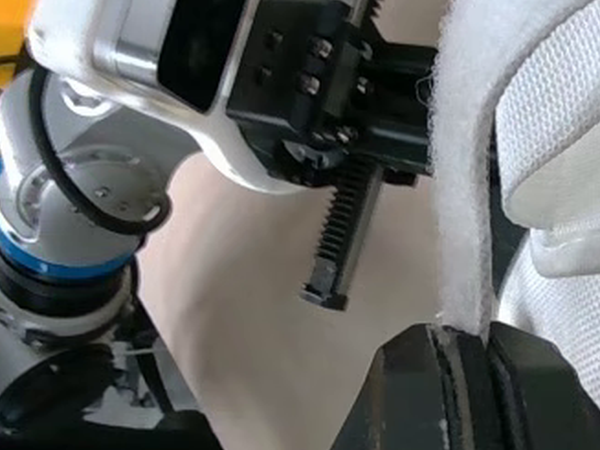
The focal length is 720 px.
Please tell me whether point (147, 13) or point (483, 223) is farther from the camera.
Looks like point (147, 13).

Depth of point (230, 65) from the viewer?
Roughly 7.9 inches.

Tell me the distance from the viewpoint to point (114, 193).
10.8 inches from the camera.

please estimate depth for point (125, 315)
The camera is 14.2 inches from point (125, 315).

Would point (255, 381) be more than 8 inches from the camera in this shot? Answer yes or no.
yes

